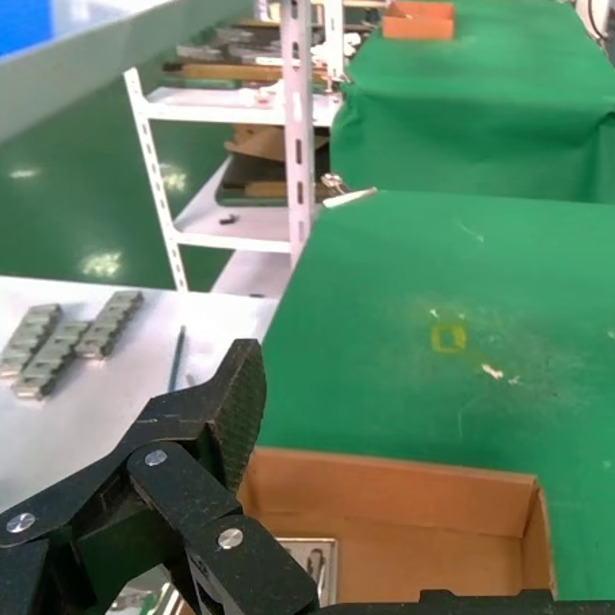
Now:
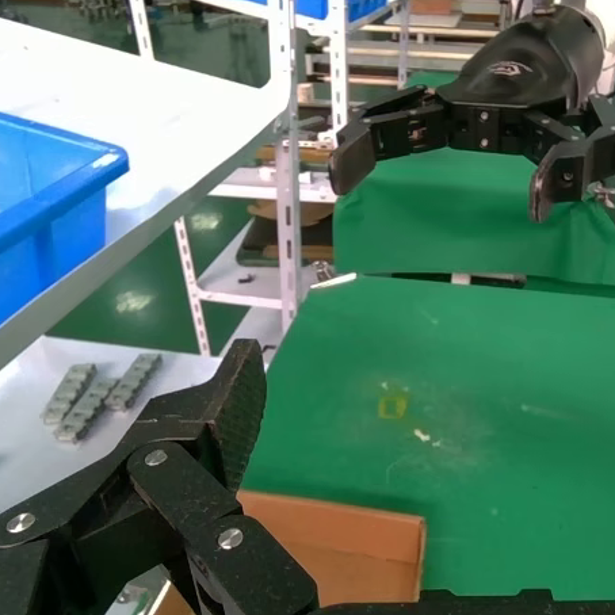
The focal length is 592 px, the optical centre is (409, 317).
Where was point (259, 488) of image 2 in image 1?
[299, 444]
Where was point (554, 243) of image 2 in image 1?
[582, 161]
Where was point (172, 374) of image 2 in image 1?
[157, 314]
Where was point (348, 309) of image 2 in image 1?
[373, 227]
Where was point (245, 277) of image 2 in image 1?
[227, 217]
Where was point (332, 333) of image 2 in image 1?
[358, 254]
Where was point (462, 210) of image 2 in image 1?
[477, 128]
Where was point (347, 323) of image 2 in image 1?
[375, 241]
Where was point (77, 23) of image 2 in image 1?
out of view
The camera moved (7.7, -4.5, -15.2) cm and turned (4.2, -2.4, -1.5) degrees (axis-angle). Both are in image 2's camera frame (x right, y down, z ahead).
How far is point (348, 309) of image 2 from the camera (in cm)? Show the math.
Same point in image 1: (373, 227)
Lens distortion: small
With the camera's turn undone = (373, 227) rotated by (-4.2, 2.4, 1.5) degrees = (400, 271)
Shift in x = 400 - 348 = 52 px
Pixels from centre = 400 - 409 = -9 px
Depth = (focal length × move right - pixels from centre × move ahead) / shift = (592 × 7.7 - (-9) × (-15.2)) / 52 = (4558.4 - 136.8) / 52 = 4421.6 / 52 = 85.0 cm
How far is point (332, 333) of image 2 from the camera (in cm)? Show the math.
Same point in image 1: (358, 254)
Lens distortion: small
With the camera's turn undone = (358, 254) rotated by (-4.2, 2.4, 1.5) degrees = (384, 297)
Shift in x = 384 - 332 = 52 px
Pixels from centre = 384 - 409 = -25 px
Depth = (focal length × move right - pixels from centre × move ahead) / shift = (592 × 7.7 - (-25) × (-15.2)) / 52 = (4558.4 - 380) / 52 = 4178.4 / 52 = 80.4 cm
